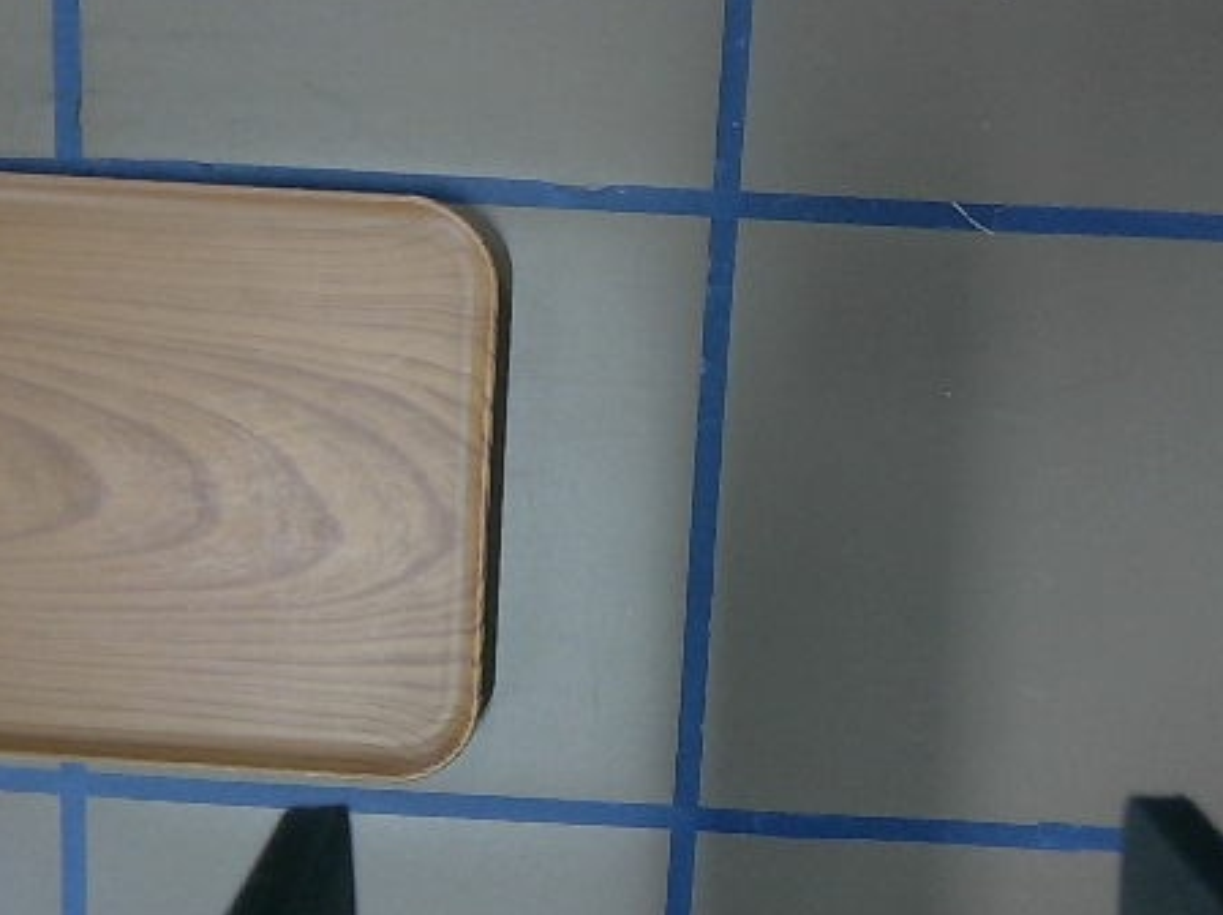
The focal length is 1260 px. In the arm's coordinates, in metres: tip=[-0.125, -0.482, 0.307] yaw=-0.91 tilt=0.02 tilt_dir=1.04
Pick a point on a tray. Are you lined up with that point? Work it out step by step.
Tray: pixel (123, 456)
Spot straight below the gripper: (678, 453)
Gap right in the image ~ -0.213 m
Gap up in the image ~ 0.002 m
Image right, in the arm's axes = (cos(yaw), sin(yaw)) = (cos(-0.91), sin(-0.91)) = (0.614, -0.790)
Image up, in the arm's axes = (-sin(yaw), cos(yaw)) = (0.790, 0.614)
Move = gap right * image right + gap up * image up = -0.213 * (0.614, -0.790) + 0.002 * (0.790, 0.614) = (-0.129, 0.169) m
Goal = tip + move = (-0.125, -0.482) + (-0.129, 0.169) = (-0.254, -0.313) m
Distance to move = sqrt((-0.129)**2 + 0.169**2) = 0.213 m
Lined up (within 0.02 m)? 0.213 >= 0.02, so no
